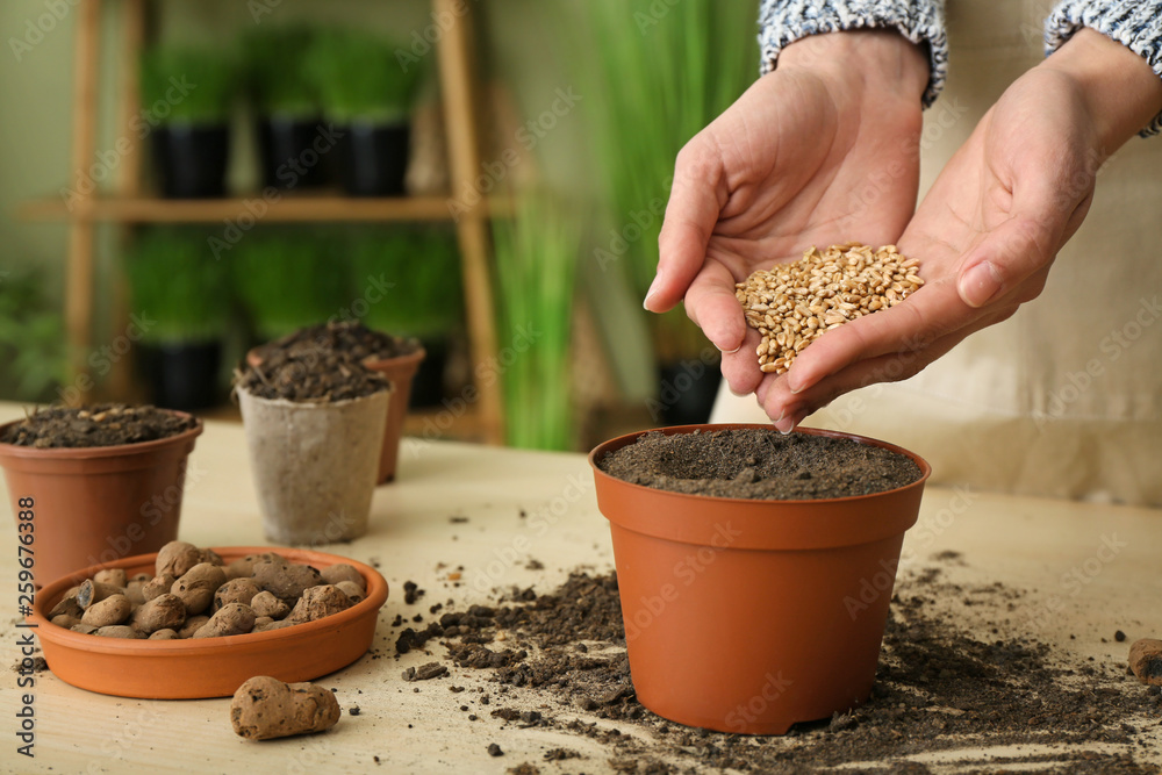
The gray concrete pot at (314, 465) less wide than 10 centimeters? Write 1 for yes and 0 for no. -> 1
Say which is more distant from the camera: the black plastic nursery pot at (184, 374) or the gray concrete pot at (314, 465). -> black plastic nursery pot
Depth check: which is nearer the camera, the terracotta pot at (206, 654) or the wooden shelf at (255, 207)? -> terracotta pot
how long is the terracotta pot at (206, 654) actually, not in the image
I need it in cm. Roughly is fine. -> 15
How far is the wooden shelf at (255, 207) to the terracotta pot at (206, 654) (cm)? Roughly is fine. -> 91
